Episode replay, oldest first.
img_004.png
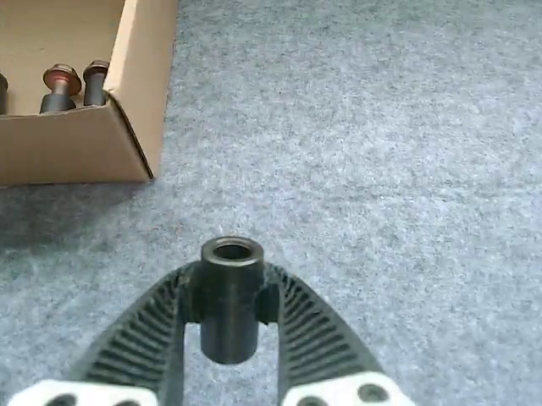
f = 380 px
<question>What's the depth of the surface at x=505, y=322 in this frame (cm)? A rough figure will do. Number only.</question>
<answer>16</answer>
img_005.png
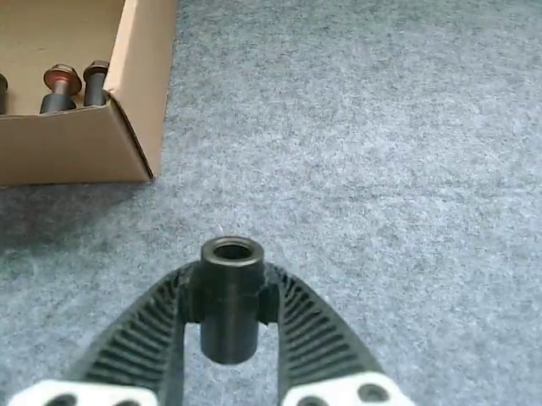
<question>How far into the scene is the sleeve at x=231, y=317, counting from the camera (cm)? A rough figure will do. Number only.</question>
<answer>11</answer>
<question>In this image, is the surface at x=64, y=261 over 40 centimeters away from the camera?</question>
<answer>No</answer>
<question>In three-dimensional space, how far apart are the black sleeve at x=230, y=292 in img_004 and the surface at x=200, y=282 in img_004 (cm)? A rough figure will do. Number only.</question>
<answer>1</answer>
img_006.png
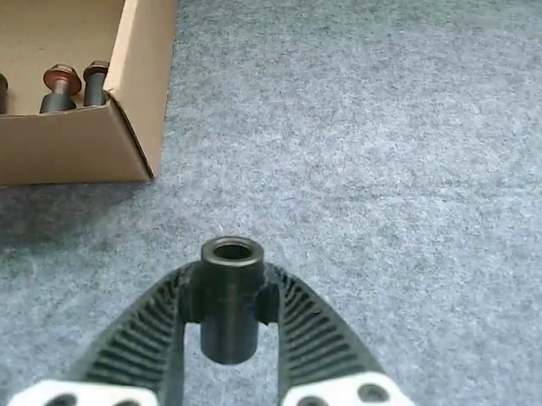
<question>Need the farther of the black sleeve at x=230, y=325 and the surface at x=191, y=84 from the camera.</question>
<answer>surface at x=191, y=84</answer>
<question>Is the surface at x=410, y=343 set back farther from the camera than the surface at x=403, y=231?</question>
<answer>No</answer>
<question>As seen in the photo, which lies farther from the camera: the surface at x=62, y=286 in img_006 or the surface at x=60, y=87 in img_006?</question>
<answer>surface at x=60, y=87 in img_006</answer>
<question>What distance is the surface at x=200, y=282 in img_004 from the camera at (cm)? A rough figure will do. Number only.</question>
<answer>11</answer>
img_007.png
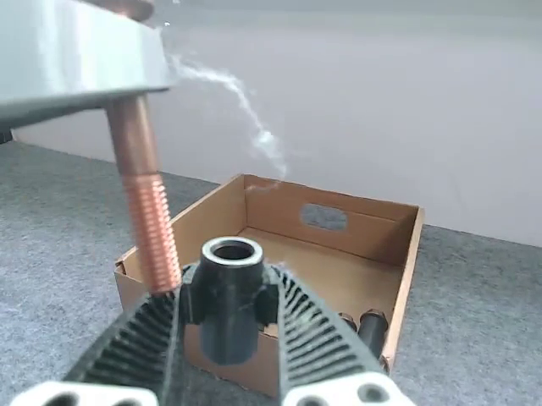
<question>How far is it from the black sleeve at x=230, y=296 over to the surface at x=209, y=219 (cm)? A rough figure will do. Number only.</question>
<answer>24</answer>
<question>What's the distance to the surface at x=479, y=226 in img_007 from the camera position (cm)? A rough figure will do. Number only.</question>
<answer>41</answer>
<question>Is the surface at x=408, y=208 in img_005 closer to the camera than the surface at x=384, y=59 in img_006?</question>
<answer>Yes</answer>
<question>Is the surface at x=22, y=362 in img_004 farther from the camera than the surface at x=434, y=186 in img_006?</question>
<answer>No</answer>
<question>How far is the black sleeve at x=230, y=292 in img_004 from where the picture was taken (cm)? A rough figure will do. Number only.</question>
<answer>11</answer>
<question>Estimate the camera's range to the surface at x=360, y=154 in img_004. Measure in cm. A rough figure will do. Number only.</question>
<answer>21</answer>
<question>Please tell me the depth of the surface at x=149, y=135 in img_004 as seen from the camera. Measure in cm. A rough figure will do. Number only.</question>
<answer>19</answer>
